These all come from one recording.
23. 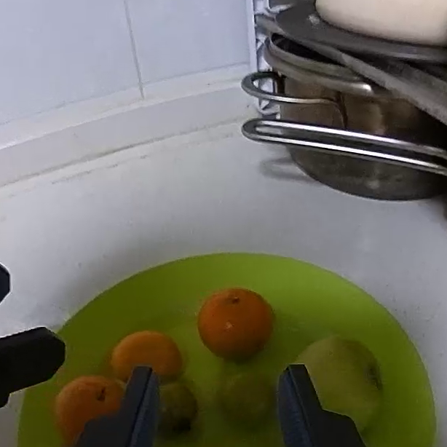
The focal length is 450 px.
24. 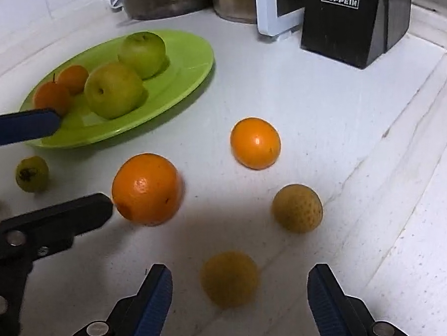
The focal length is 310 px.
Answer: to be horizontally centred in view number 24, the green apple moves right.
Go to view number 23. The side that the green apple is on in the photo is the right.
